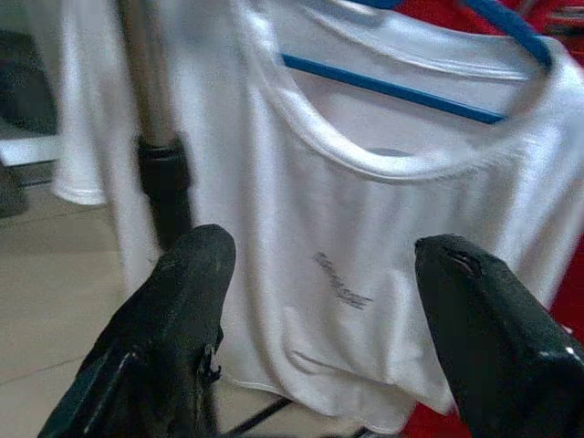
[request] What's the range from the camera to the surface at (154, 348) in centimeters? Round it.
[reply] around 6 cm
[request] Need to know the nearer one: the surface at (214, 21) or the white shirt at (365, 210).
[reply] the surface at (214, 21)
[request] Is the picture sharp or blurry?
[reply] It is somewhat blurry and grainy.
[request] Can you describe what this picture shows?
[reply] A white shirt with a small dark print hangs on a blue hanger beside a metal pole, with two black gripper fingers in the foreground, a pale floor below and something red behind.
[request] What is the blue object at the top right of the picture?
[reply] It is a clothes hanger.
